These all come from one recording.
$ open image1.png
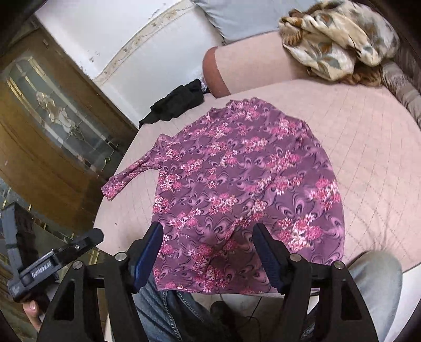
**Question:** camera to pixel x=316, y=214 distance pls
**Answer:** 0.219 metres.

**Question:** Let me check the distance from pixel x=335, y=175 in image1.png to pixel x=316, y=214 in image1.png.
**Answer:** 0.105 metres.

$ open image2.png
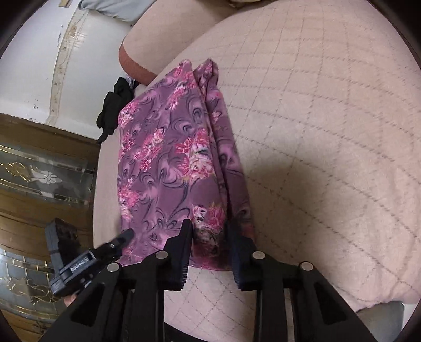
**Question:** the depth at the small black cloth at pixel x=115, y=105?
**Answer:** 0.592 metres.

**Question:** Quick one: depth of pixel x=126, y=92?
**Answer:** 0.571 metres.

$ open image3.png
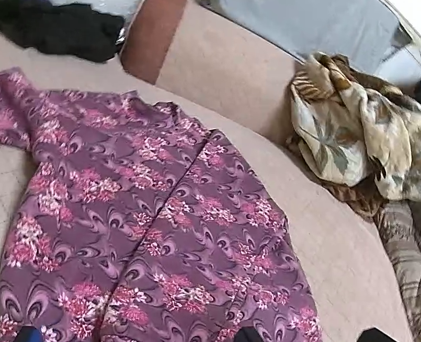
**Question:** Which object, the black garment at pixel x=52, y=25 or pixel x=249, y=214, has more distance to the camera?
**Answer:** The black garment at pixel x=52, y=25.

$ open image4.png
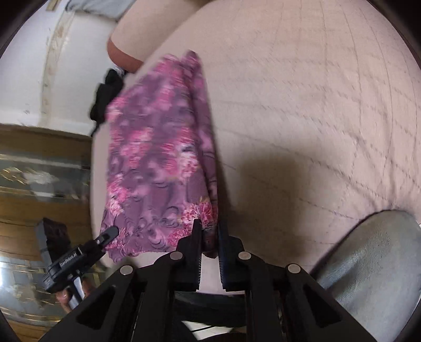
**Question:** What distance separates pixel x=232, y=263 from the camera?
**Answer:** 0.069 metres.

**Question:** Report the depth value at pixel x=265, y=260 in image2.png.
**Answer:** 0.069 metres.

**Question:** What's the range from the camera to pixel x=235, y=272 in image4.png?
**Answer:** 0.064 metres.

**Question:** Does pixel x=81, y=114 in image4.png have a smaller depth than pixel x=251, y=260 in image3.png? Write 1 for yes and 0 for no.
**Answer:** 0

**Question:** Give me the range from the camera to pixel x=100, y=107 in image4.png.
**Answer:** 0.611 metres.

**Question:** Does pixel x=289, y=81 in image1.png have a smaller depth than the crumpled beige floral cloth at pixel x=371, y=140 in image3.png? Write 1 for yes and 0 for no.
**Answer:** 1

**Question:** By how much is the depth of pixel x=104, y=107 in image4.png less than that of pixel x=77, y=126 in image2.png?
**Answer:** 0.563 metres.

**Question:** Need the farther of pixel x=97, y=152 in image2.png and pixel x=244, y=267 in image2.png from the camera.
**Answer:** Pixel x=97, y=152 in image2.png.

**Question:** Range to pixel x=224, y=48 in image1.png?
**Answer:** 0.576 metres.

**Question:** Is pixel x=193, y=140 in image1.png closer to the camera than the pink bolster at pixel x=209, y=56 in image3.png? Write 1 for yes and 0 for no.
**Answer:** 1

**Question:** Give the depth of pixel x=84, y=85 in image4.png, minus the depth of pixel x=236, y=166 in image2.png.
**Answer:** 0.650 metres.

